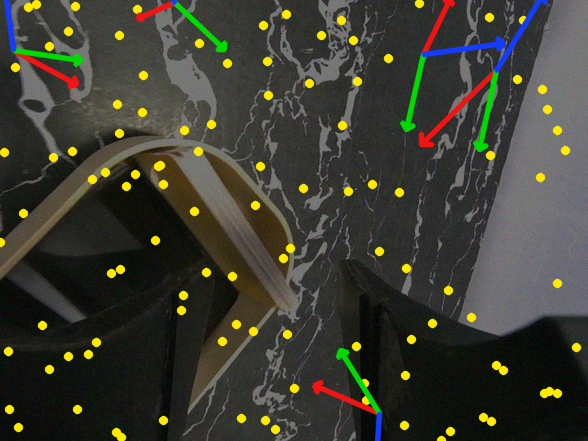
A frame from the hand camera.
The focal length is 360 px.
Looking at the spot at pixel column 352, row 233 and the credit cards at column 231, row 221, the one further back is the spot at pixel column 352, row 233.
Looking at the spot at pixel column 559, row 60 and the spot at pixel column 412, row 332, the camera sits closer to the spot at pixel column 412, row 332.
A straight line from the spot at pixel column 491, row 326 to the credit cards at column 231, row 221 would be 38.2 cm long.
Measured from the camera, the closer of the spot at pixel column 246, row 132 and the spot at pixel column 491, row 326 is the spot at pixel column 246, row 132.
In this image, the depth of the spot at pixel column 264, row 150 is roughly 20.1 cm.
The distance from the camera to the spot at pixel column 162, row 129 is 16.7 cm.
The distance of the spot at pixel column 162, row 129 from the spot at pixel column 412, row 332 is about 14.5 cm.
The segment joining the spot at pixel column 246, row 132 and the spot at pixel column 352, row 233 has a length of 10.9 cm.
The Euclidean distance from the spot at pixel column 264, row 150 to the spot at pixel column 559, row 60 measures 33.7 cm.
